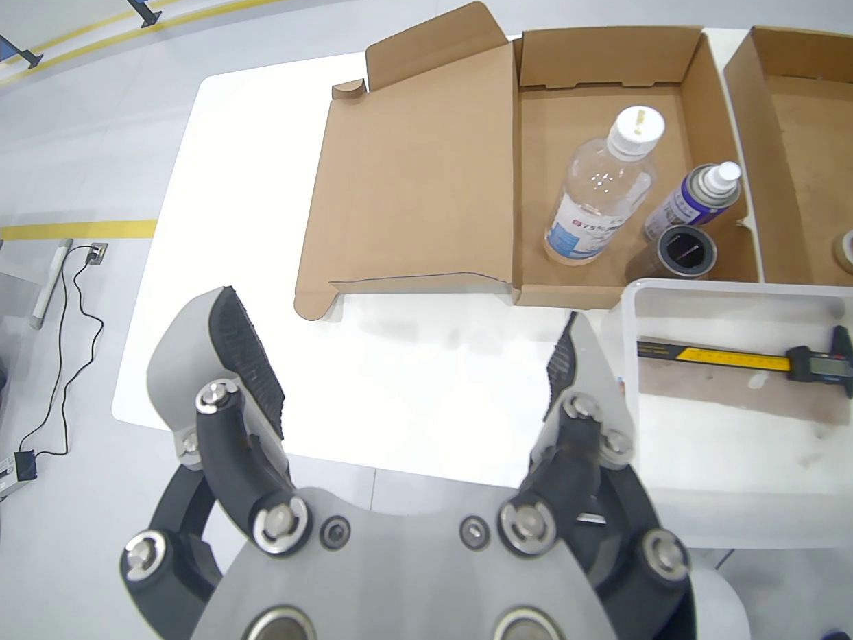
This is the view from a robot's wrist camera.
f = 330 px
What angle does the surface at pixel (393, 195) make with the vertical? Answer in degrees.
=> roughly 77 deg
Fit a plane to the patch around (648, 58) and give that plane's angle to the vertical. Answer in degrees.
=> roughly 18 deg
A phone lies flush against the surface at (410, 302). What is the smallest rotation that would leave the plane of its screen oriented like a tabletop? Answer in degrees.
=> roughly 0 deg
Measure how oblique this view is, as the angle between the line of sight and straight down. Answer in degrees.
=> roughly 14 deg
